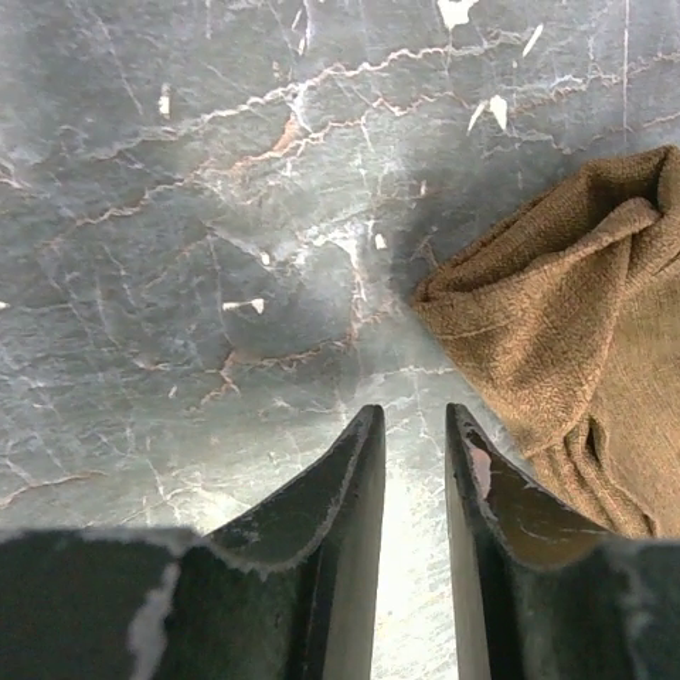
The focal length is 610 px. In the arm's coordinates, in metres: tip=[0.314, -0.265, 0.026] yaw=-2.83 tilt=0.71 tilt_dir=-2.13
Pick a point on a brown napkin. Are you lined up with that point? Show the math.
Brown napkin: at (571, 310)
Spot straight below the gripper: (380, 391)
Error right in the picture ≈ 0.038 m
Error up in the picture ≈ 0.023 m
Picture right, in the arm's axes = (cos(yaw), sin(yaw)) = (cos(-2.83), sin(-2.83)) = (-0.952, -0.307)
Picture up, in the arm's axes = (-sin(yaw), cos(yaw)) = (0.307, -0.952)
Move = error right * picture right + error up * picture up = 0.038 * (-0.952, -0.307) + 0.023 * (0.307, -0.952) = (-0.029, -0.034) m
New position = tip + move = (0.314, -0.265) + (-0.029, -0.034) = (0.285, -0.299) m
Length of the move = sqrt((-0.029)^2 + (-0.034)^2) = 0.045 m
Lined up (within 0.02 m)? 0.045 >= 0.02, so no
